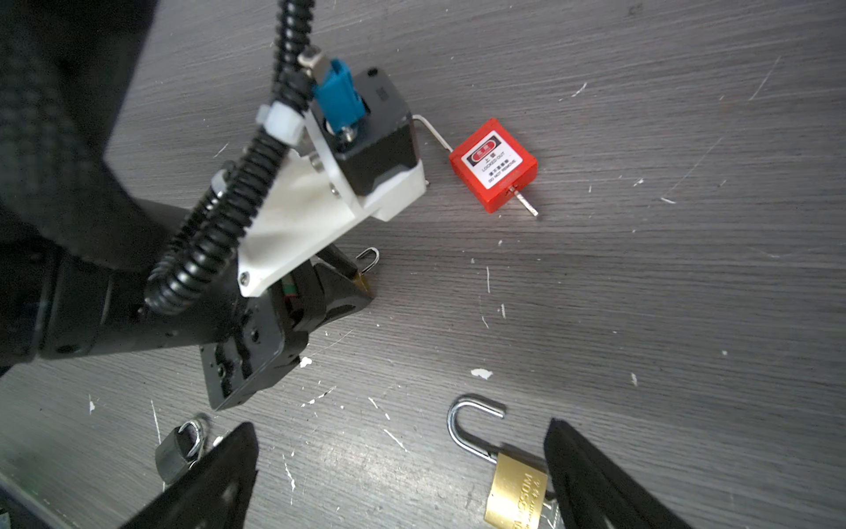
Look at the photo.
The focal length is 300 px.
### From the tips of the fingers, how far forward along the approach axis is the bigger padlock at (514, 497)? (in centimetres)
2.9 centimetres ahead.

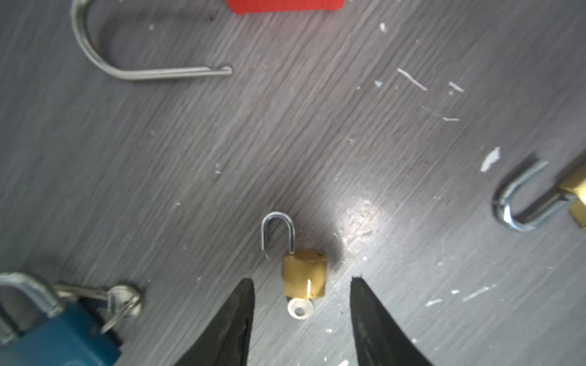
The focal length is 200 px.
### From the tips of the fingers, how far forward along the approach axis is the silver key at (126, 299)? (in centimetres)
0.6 centimetres ahead.

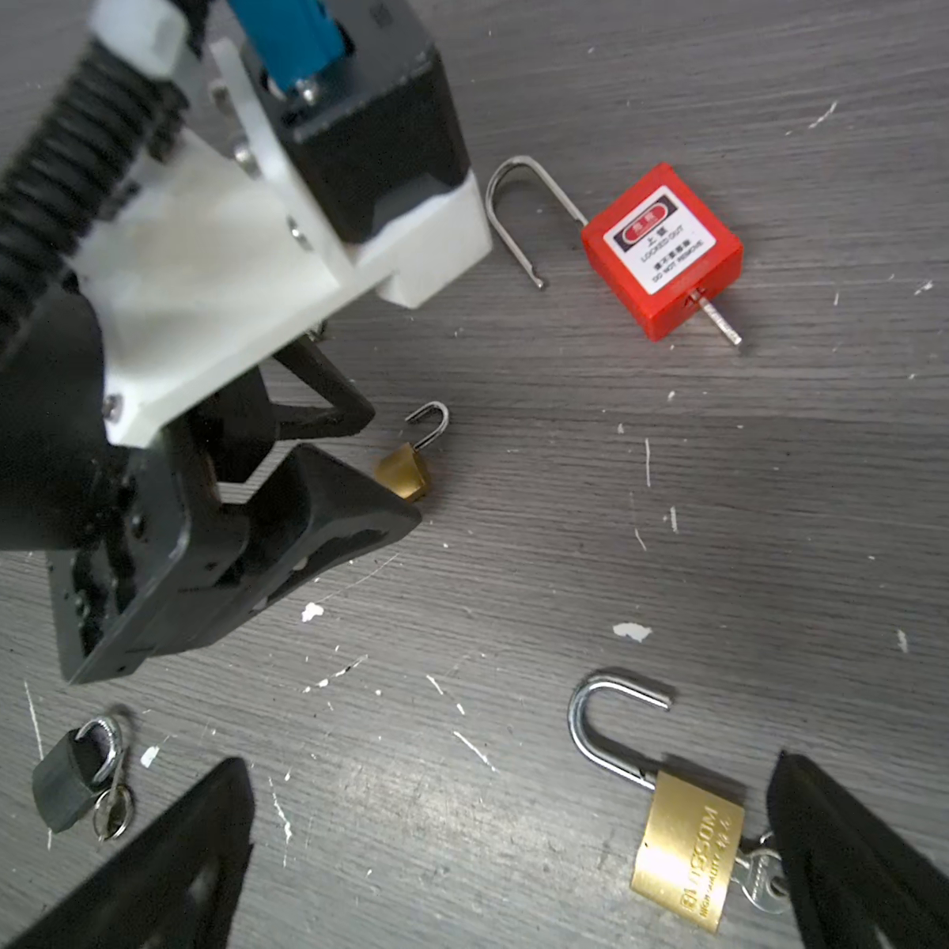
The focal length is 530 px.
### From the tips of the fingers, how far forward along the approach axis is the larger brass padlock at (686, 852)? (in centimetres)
3.5 centimetres ahead.

